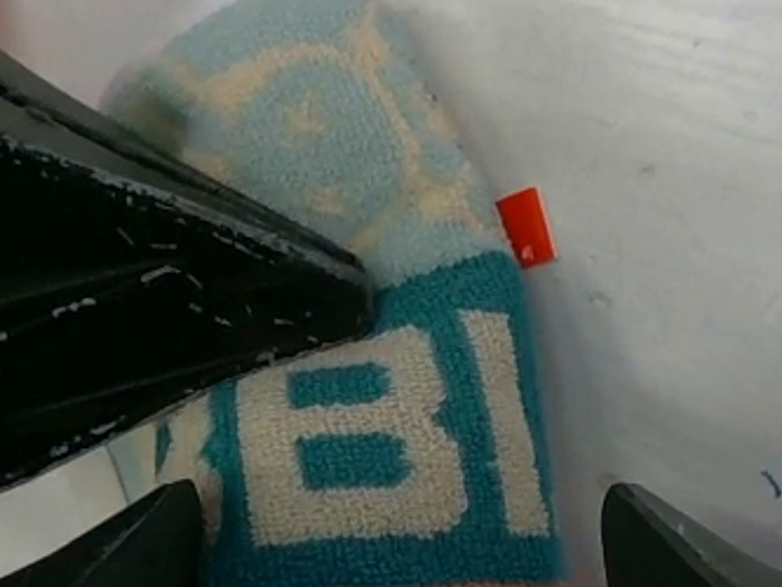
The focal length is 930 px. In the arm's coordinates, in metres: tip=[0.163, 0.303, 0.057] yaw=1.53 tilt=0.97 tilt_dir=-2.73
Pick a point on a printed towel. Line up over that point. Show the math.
Printed towel: at (367, 451)
Going straight down, the gripper lands at: (400, 506)
Offset right in the picture ≈ -0.003 m
Offset up in the picture ≈ 0.009 m
Picture right, in the arm's axes = (cos(yaw), sin(yaw)) = (cos(1.53), sin(1.53)) = (0.041, 0.999)
Picture up, in the arm's axes = (-sin(yaw), cos(yaw)) = (-0.999, 0.041)
Move = offset right × picture right + offset up × picture up = -0.003 × (0.041, 0.999) + 0.009 × (-0.999, 0.041) = (-0.009, -0.003) m
Target = tip + move = (0.163, 0.303) + (-0.009, -0.003) = (0.154, 0.300) m
Length of the move = √((-0.009)² + (-0.003)²) = 0.009 m
Lined up before moving (within 0.02 m)? 0.009 < 0.02, so yes
